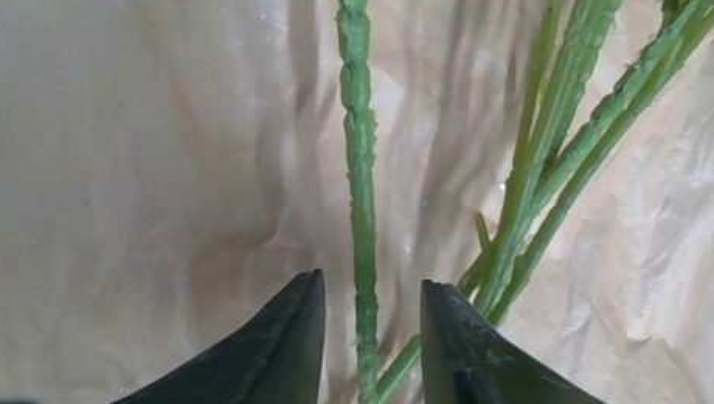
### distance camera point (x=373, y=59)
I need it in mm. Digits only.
149

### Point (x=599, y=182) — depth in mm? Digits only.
195

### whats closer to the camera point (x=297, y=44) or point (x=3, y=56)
point (x=3, y=56)

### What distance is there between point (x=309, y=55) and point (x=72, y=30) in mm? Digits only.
46

